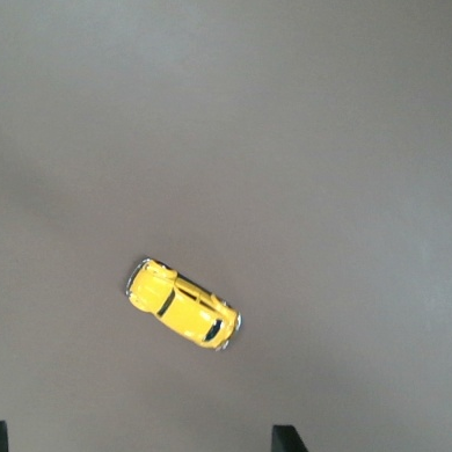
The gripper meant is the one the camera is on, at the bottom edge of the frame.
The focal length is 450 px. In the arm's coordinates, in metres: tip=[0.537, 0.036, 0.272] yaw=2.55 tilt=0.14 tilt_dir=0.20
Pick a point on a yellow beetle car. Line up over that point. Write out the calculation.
Yellow beetle car: at (159, 291)
Spot straight below the gripper: (186, 272)
Error right in the image: about -0.022 m
Error up in the image: about -0.011 m
Image right, in the arm's axes = (cos(yaw), sin(yaw)) = (cos(2.55), sin(2.55)) = (-0.830, 0.558)
Image up, in the arm's axes = (-sin(yaw), cos(yaw)) = (-0.558, -0.830)
Move = error right * image right + error up * image up = -0.022 * (-0.830, 0.558) + (-0.011) * (-0.558, -0.830) = (0.024, -0.003) m
Goal = tip + move = (0.537, 0.036) + (0.024, -0.003) = (0.561, 0.033) m
Length of the move = sqrt(0.024^2 + (-0.003)^2) = 0.024 m
Lined up before moving (within 0.02 m)? 0.024 >= 0.02, so no
